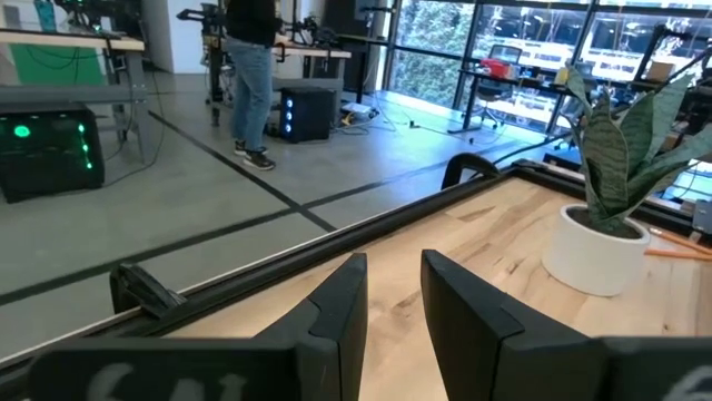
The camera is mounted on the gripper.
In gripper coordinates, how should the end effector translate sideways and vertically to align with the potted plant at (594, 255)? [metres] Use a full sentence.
Move the gripper 0.253 m to the right and 0.136 m down.
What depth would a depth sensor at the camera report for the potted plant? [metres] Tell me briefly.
Depth: 0.402 m.
